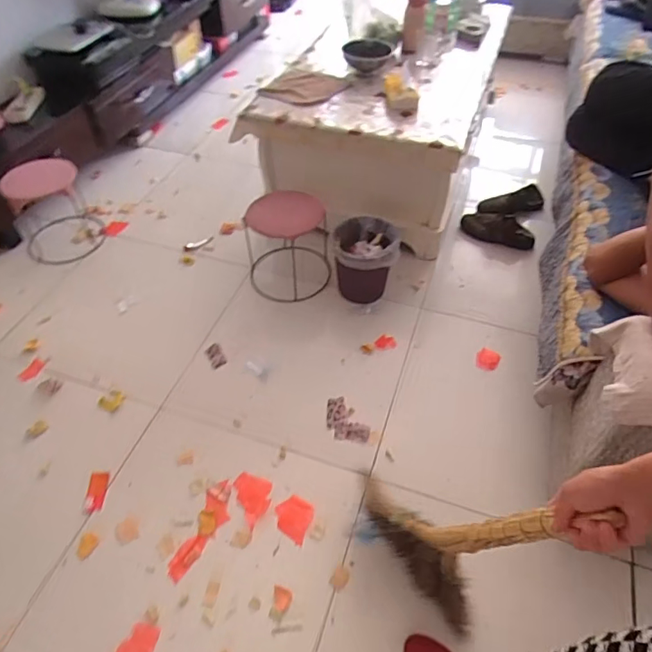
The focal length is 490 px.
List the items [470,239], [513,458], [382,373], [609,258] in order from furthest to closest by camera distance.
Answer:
[470,239]
[382,373]
[513,458]
[609,258]

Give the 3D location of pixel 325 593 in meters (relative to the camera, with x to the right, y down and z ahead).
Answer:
(-0.001, 0.595, 1.093)

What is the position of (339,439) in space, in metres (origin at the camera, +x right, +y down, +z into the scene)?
(0.038, 0.313, 1.352)

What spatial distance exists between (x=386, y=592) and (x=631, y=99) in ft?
4.83

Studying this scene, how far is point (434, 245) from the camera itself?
1857 millimetres

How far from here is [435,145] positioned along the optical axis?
149.5 cm

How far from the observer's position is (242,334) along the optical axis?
1590 millimetres

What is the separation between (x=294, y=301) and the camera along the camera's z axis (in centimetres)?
169.2

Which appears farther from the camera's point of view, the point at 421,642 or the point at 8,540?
the point at 8,540

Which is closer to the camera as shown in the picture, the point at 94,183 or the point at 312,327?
the point at 312,327

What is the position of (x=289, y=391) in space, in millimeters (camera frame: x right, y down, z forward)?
(-109, 195, 1469)

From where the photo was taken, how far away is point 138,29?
208.9 cm

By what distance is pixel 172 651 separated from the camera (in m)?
1.01

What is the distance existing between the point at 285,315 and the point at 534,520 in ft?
3.79

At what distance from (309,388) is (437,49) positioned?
4.579 ft

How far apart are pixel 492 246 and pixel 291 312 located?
2.859 ft

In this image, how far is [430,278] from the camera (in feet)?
5.99

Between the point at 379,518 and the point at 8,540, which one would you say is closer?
the point at 379,518

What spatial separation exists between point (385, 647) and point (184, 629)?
1.398 ft

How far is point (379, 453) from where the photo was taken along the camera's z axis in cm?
132.9

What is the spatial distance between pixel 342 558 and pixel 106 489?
62.0 cm

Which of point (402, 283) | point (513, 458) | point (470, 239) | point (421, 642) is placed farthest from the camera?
point (470, 239)

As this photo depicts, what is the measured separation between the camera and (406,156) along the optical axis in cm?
155.3
